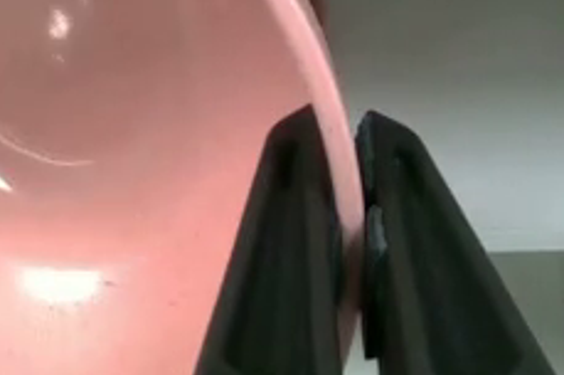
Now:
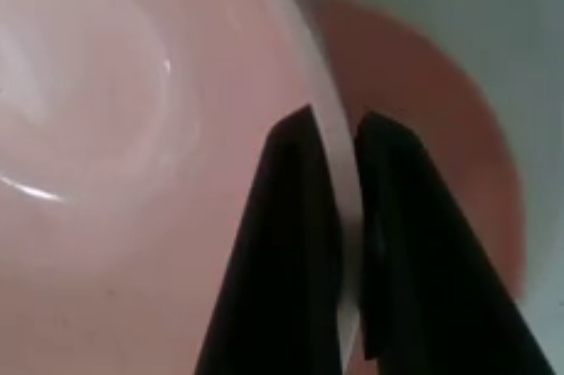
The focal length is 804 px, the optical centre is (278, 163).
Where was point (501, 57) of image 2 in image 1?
out of view
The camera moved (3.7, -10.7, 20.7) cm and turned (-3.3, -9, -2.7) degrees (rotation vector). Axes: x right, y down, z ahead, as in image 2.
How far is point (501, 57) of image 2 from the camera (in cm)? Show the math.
Same point in image 1: out of view, so can't triangulate
Depth ≈ 21.3 cm
